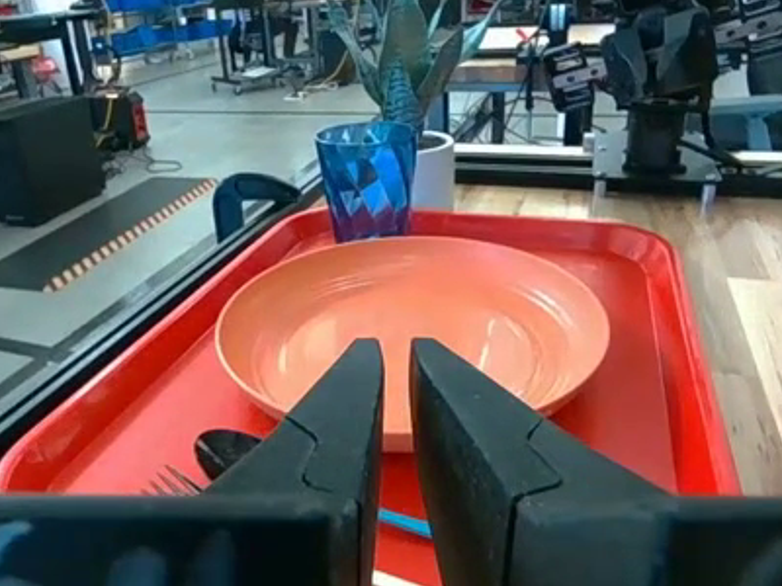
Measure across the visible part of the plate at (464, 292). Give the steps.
Actual span ≈ 23.5 cm
Opposite edges: (235, 382), (592, 293)
Span in pixels = √((592 - 235)² + (382 - 293)²) = 368 px
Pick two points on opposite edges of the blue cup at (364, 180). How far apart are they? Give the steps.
Actual span ≈ 7.7 cm
Opposite edges: (323, 185), (413, 175)
Span in pixels = √((413 - 323)² + (185 - 175)²) = 91 px
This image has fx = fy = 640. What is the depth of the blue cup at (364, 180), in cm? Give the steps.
Distance from the camera = focal length × actual span / span in pixels = 640 × 7.7 / 91 = 54.2 cm
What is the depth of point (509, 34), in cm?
187.3
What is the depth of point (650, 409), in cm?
36.0
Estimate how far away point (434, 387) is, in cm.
8.6
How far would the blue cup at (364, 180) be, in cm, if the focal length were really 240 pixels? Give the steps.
Distance from the camera = focal length × actual span / span in pixels = 240 × 7.7 / 91 = 20.3 cm
